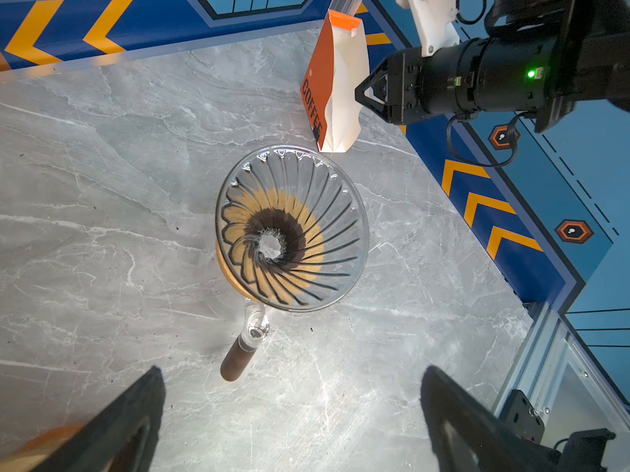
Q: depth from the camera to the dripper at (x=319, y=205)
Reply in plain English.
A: The camera depth at the dripper at (x=319, y=205) is 21.8cm.
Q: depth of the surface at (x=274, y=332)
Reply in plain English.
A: The camera depth at the surface at (x=274, y=332) is 33.0cm.
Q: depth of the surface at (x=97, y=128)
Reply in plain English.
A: The camera depth at the surface at (x=97, y=128) is 30.7cm.
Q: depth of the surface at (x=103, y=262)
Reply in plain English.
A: The camera depth at the surface at (x=103, y=262) is 27.1cm.
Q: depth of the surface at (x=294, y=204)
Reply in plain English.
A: The camera depth at the surface at (x=294, y=204) is 22.3cm.
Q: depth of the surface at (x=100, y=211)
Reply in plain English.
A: The camera depth at the surface at (x=100, y=211) is 28.4cm.
